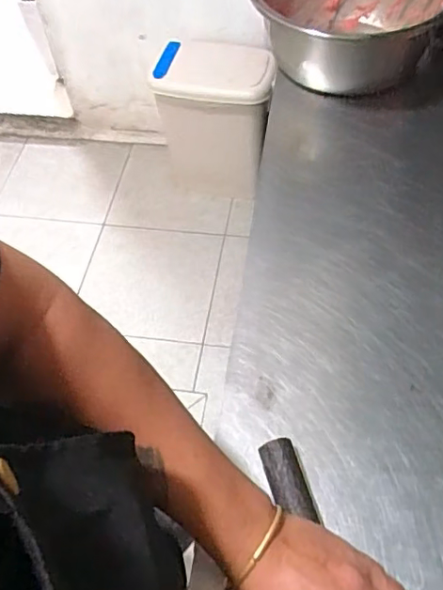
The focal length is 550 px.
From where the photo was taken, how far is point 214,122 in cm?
175.6

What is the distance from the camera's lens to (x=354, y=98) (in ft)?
2.66

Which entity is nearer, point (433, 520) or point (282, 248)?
point (433, 520)

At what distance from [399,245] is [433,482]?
10.89 inches

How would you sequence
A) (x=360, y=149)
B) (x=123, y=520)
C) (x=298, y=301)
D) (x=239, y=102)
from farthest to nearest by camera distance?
(x=239, y=102)
(x=360, y=149)
(x=298, y=301)
(x=123, y=520)

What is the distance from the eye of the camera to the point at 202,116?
1.77m

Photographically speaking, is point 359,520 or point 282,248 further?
point 282,248

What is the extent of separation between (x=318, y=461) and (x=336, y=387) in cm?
7.9

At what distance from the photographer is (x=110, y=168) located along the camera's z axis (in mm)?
1909

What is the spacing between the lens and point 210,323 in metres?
1.53

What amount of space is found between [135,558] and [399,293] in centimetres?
42.5

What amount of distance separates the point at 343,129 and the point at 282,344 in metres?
0.37

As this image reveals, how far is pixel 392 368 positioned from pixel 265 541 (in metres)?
0.24

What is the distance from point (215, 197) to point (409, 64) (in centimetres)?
98.6

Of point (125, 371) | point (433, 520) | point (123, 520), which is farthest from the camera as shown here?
point (433, 520)

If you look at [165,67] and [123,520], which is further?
[165,67]

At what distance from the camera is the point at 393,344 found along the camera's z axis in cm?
57.3

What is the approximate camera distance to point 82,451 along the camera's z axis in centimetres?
28.0

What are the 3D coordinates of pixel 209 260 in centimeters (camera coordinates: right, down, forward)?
(-3.6, -10.4, 167.5)

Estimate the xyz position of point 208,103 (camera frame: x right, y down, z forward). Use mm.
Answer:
(-35, -515, 1484)

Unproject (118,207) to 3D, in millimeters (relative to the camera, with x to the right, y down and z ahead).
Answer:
(-337, -287, 1813)

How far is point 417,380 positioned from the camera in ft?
1.81

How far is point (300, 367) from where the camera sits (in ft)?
1.85
